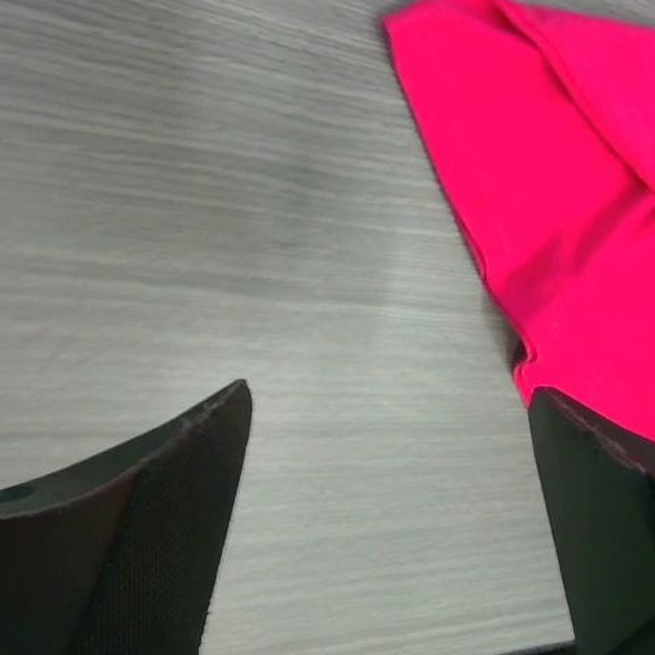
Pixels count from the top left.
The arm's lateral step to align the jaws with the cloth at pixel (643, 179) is 12.2 centimetres right.
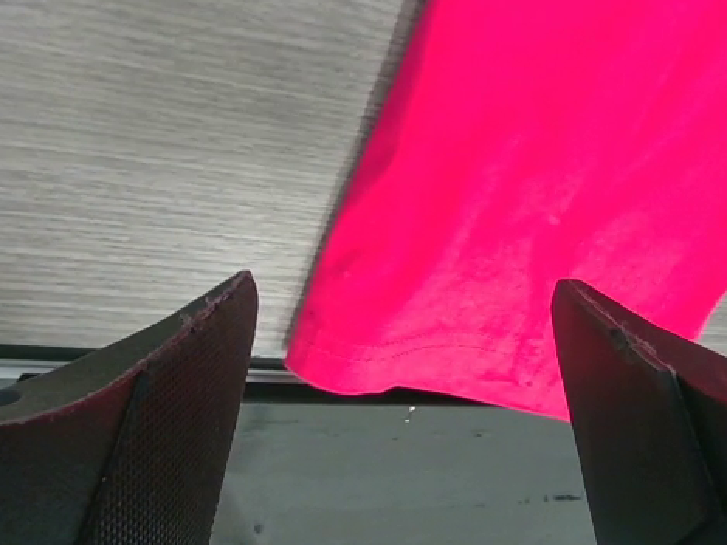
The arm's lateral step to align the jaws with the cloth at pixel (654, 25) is 9.0 centimetres right.
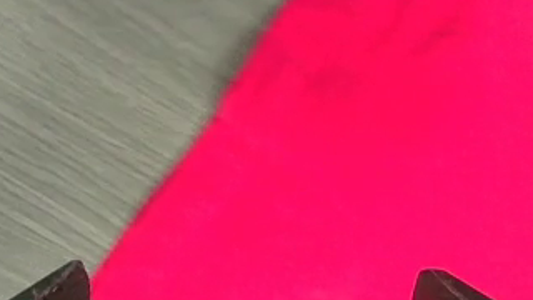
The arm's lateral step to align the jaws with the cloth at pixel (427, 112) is 6.6 centimetres right.
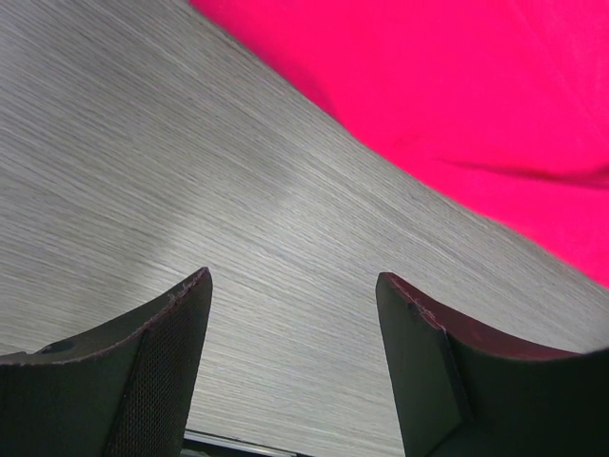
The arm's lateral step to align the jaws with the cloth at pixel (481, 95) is 12.7 centimetres right.
